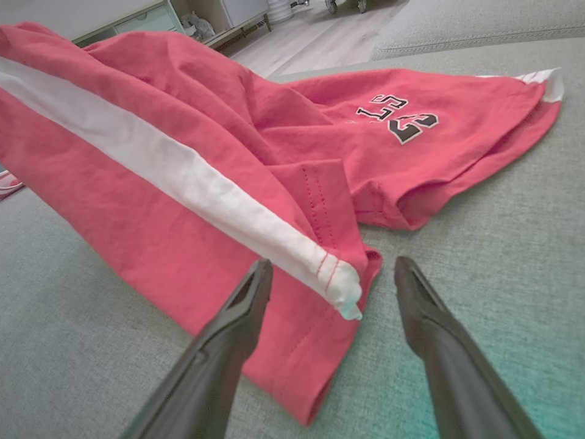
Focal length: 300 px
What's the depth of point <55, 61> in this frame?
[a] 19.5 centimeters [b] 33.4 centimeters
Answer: [a] 19.5 centimeters
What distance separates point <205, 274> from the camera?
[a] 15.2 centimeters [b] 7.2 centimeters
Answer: [a] 15.2 centimeters
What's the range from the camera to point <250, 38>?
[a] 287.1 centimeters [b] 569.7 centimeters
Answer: [a] 287.1 centimeters
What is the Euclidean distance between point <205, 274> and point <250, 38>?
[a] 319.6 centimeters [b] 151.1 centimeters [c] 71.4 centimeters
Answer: [a] 319.6 centimeters
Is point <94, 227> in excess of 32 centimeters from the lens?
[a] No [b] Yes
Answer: [a] No
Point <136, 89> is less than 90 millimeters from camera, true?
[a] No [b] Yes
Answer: [a] No
